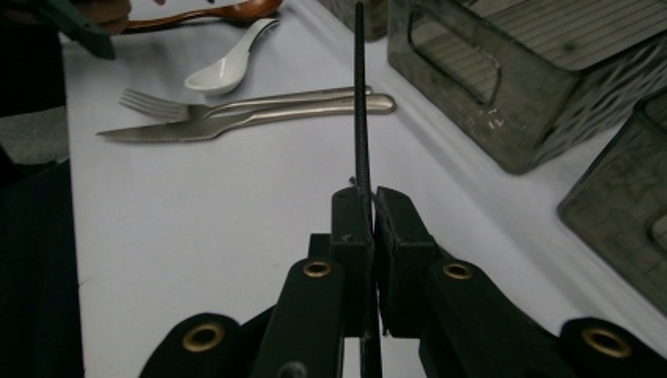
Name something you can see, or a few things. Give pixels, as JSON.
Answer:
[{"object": "brown wooden spoon", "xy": [213, 11]}, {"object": "thin black chopstick", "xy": [359, 95]}]

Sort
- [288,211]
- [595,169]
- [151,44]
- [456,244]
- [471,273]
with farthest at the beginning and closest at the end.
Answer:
[151,44], [288,211], [456,244], [595,169], [471,273]

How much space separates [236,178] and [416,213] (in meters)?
0.173

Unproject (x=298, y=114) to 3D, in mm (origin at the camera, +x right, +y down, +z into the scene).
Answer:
(-26, -56, 258)

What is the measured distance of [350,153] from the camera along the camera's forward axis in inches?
9.26

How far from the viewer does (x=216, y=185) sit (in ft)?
0.765

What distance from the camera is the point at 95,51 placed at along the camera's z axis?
0.216 m

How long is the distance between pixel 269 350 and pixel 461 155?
20.3cm

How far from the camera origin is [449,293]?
0.062 m

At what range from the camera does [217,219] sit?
8.53 inches

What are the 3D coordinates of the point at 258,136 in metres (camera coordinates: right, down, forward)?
(-0.055, -0.039, 0.256)

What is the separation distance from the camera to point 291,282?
0.065 metres

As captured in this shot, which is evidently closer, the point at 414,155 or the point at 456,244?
the point at 456,244

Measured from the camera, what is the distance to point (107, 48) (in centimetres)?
21.5

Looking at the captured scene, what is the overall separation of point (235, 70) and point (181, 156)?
0.090 meters

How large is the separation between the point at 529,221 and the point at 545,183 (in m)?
0.030

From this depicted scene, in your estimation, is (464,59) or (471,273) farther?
(464,59)

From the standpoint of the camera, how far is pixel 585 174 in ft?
0.543
